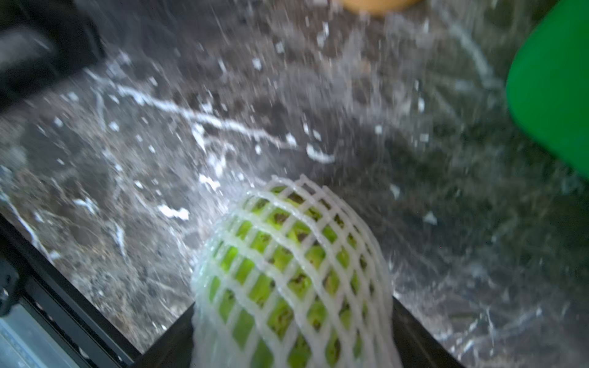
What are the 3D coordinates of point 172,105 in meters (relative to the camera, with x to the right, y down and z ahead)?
(-0.101, -0.066, 0.174)

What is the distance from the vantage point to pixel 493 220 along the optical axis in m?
0.131

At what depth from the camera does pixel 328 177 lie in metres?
0.151

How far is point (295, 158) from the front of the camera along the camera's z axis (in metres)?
0.155

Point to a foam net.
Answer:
(350, 223)

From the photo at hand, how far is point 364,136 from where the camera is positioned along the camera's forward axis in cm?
14.3

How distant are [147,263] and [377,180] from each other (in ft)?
0.698

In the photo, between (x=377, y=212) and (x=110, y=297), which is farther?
(x=110, y=297)

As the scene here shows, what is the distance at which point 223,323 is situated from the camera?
6.3 centimetres

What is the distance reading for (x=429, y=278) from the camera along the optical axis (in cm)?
14.2

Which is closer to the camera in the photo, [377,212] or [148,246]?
[377,212]

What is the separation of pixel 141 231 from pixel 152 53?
147 millimetres

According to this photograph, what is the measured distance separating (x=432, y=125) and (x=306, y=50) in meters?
0.098

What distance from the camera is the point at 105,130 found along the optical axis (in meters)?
0.192

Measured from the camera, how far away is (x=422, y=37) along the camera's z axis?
0.131m

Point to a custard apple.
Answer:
[280, 254]

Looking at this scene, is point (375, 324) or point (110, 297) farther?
point (110, 297)

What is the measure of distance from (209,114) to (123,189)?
0.110 meters

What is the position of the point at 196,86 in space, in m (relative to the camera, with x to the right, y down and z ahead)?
(-0.078, -0.078, 0.168)
